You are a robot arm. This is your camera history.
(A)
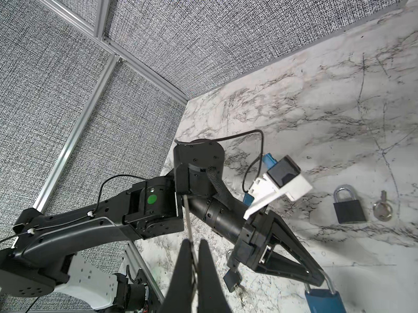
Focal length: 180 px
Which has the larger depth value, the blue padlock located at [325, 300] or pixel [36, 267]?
Pixel [36, 267]
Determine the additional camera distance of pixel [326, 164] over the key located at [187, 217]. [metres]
~0.128 metres
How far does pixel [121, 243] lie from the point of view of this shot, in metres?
~0.811 metres
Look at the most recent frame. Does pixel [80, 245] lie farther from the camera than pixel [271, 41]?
Nope
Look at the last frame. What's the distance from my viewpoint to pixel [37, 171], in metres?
~0.620 metres
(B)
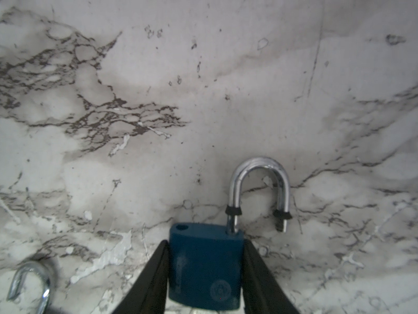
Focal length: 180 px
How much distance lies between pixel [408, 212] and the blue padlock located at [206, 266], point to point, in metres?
~0.106 metres
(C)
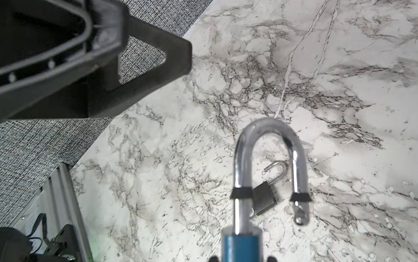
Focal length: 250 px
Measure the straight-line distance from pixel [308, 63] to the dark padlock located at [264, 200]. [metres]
~0.214 metres
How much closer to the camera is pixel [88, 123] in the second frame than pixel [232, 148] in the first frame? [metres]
0.430 metres
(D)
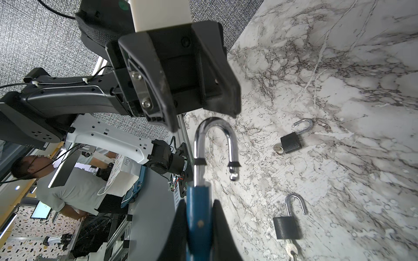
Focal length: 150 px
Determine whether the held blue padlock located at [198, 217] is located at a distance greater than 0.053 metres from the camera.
Yep
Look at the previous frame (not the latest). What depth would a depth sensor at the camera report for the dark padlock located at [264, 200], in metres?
~0.293 metres
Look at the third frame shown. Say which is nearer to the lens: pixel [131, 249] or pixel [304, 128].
Pixel [304, 128]
